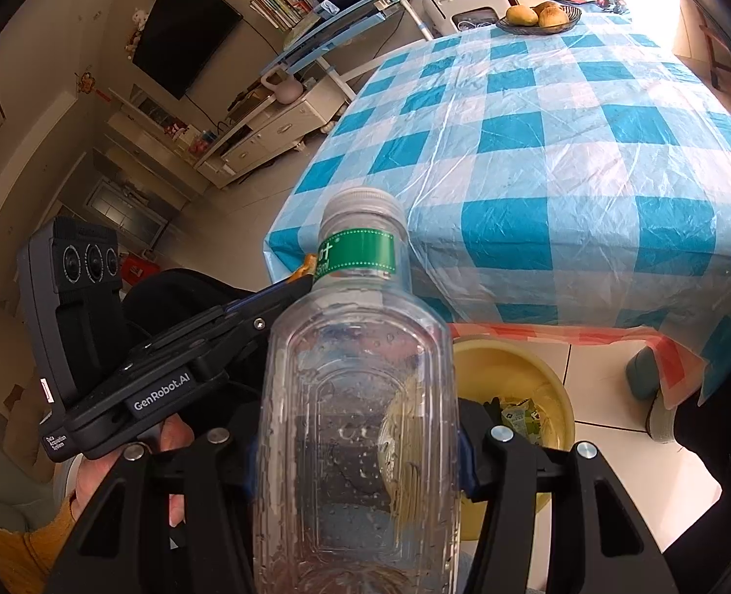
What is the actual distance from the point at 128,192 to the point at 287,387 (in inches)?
210.52

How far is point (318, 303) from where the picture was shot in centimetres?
9.8

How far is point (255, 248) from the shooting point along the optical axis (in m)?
1.442

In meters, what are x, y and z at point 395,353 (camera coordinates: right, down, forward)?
(0.009, 0.017, 0.090)

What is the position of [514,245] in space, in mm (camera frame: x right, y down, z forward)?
(87, -31, 160)

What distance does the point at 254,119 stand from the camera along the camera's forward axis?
162.4 cm

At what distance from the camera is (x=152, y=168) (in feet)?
11.221

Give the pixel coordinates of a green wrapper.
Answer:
(518, 415)

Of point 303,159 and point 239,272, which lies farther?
point 303,159

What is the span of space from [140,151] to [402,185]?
466.9cm

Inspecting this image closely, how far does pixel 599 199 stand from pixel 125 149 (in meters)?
5.166

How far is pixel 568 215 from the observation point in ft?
0.421

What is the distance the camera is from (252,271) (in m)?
1.337

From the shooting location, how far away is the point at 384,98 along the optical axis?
34.6cm

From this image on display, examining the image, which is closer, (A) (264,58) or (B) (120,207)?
(A) (264,58)

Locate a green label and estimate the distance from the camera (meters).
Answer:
(359, 251), 0.117 meters

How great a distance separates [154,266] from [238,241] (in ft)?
7.740

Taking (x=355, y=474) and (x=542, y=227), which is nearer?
(x=355, y=474)

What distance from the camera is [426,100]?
0.914ft
